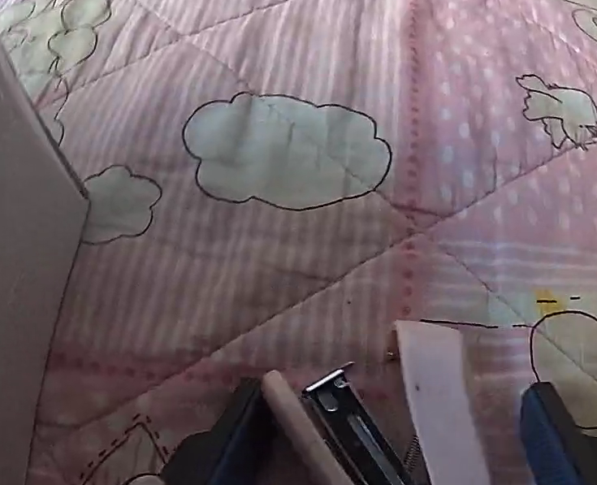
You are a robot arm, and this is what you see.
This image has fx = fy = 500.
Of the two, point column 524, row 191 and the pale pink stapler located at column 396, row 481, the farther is point column 524, row 191.
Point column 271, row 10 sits 192 mm from the camera.
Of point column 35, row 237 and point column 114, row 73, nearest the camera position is point column 35, row 237.
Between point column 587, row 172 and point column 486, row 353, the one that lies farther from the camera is point column 587, row 172.
